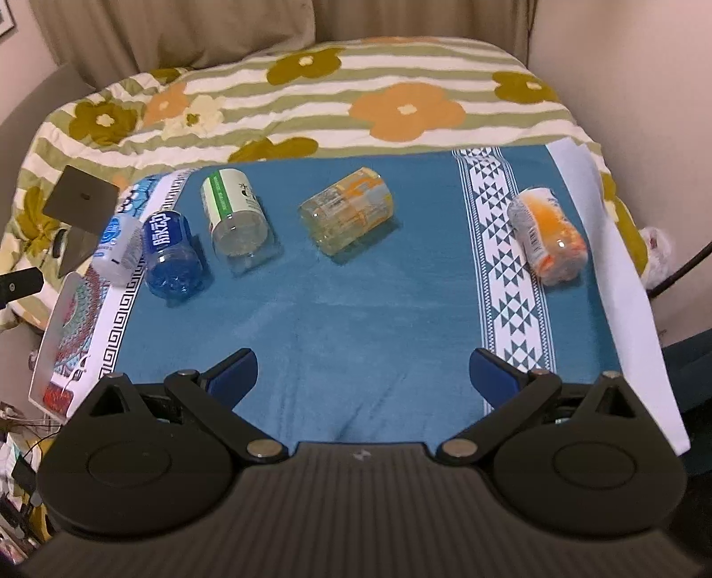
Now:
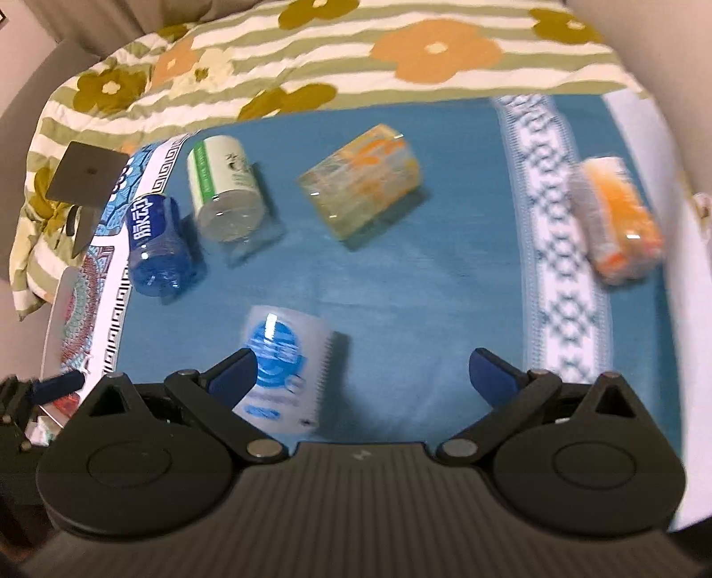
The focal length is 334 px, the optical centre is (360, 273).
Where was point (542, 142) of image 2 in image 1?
[491, 183]
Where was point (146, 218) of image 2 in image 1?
[164, 229]
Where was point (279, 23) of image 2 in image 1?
[267, 78]
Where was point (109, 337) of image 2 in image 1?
[110, 337]
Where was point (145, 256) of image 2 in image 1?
[162, 259]
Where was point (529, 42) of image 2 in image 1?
[490, 104]
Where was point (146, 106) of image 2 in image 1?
[138, 143]
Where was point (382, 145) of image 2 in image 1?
[366, 182]
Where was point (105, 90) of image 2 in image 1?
[99, 121]
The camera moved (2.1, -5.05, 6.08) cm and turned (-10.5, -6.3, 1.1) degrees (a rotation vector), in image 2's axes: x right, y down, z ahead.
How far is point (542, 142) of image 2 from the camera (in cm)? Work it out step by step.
In image 1: (491, 183)
Lens distortion: too large to triangulate
Depth by eye ~ 26.4 cm
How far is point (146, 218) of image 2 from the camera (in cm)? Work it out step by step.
In image 1: (164, 229)
Lens distortion: too large to triangulate
Depth by eye ~ 25.7 cm
